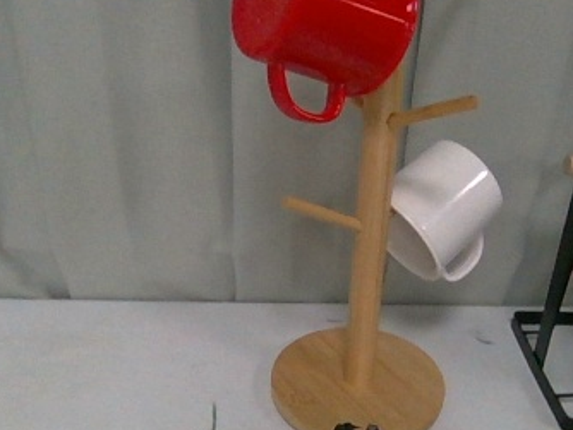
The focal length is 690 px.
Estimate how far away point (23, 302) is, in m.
0.603
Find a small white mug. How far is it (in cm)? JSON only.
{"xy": [446, 194], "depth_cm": 43.0}
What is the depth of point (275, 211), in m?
0.528
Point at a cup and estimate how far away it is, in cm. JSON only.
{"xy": [325, 5], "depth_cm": 31.1}
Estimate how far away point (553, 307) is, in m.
0.498
